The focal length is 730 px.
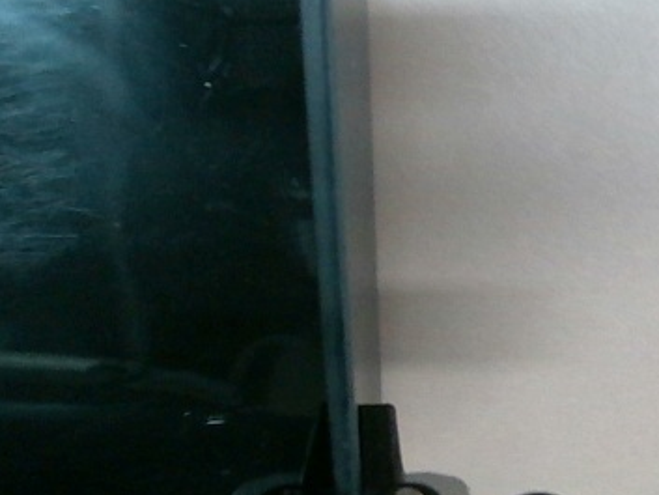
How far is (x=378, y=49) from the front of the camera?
21.8cm

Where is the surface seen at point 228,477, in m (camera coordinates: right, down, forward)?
(-0.031, 0.073, 0.242)

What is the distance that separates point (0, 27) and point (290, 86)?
87 millimetres

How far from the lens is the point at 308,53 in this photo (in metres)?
0.097

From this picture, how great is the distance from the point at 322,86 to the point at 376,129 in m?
0.128

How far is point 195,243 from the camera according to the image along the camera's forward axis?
0.743 feet

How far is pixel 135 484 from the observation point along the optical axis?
24.8 centimetres

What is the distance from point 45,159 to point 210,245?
0.056 metres

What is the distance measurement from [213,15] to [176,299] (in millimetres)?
87

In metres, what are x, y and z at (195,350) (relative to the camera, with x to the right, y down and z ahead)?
(-0.041, 0.032, 0.235)

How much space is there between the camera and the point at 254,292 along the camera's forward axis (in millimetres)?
228

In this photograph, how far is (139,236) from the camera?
0.748 feet

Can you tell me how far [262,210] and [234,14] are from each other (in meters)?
0.058

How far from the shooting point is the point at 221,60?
209 mm

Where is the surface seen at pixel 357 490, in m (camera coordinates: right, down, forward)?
(0.005, 0.041, 0.128)

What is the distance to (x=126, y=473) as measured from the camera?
0.813ft

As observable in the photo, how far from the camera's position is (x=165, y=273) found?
0.756ft

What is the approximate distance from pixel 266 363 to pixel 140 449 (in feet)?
0.167
